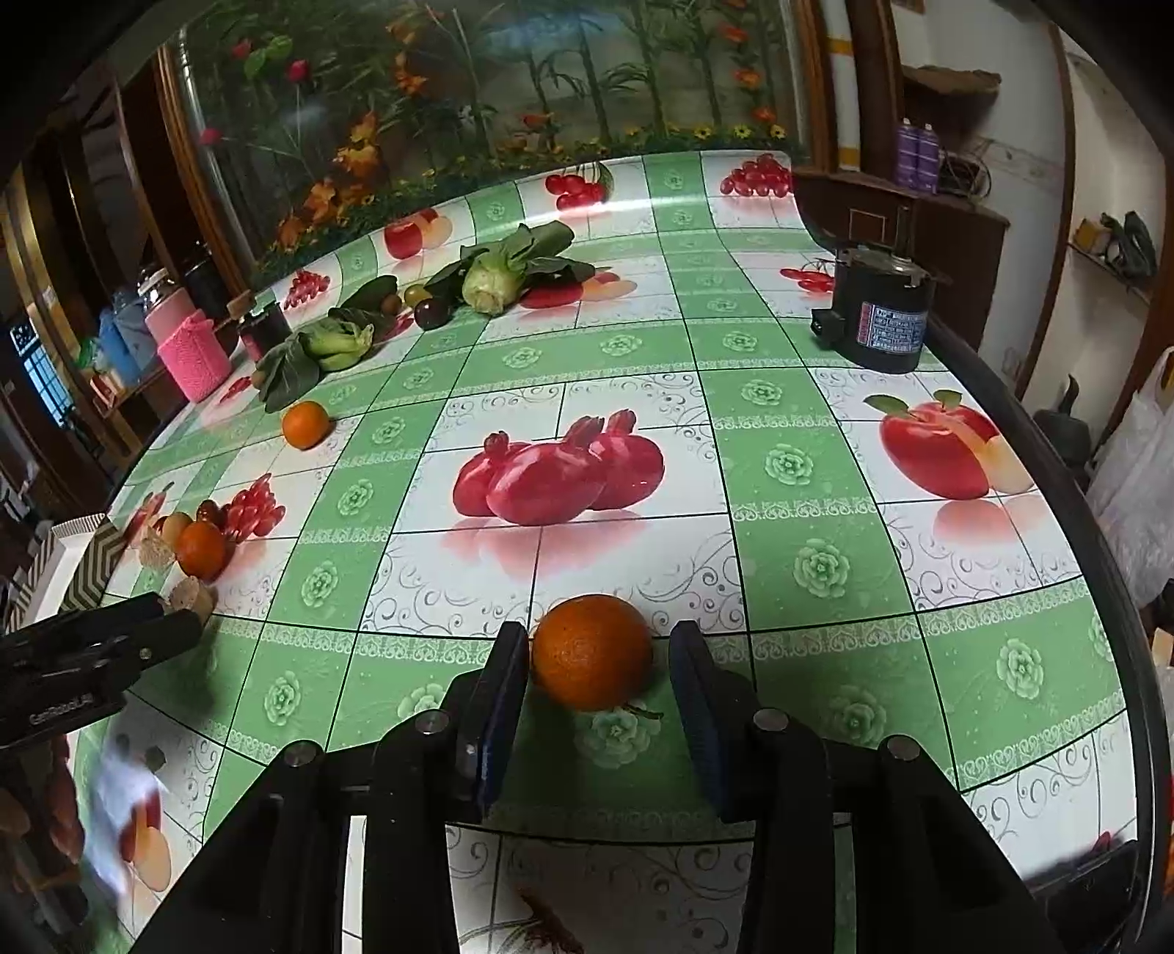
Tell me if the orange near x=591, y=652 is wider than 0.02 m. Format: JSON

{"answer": true}

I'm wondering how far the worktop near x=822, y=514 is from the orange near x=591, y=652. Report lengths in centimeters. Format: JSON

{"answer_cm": 10.0}

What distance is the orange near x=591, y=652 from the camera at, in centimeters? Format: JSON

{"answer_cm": 10.3}

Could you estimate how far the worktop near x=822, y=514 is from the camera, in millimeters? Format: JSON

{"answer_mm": 148}

